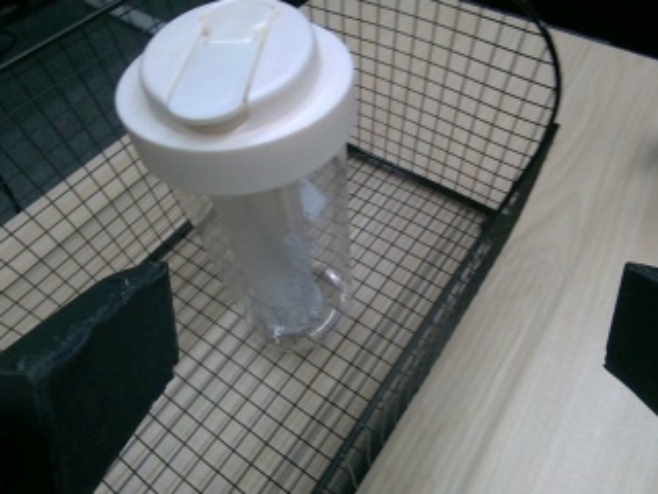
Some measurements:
[request] Which one is closer to the lens, the bottle located at (270, 206) or the point at (356, 161), in this image?
[reply] the bottle located at (270, 206)
[request] Find the distance between the point at (547, 322) and the bottle located at (270, 206).
[reply] 8.5 in
[request] What's the camera depth reading for the point at (35, 266)?
[reply] 13.6 in
[request] Checking: how far is the point at (547, 322) from my camera right now?
[reply] 11.3 in
[request] Tell which is farther away: the point at (79, 287) or the point at (418, 400).
[reply] the point at (79, 287)
[request] If I'm looking through this camera, how far away is the point at (480, 200)?
[reply] 13.7 in
[request] What distance separates the point at (656, 262) from the camera?
[reply] 12.0 in
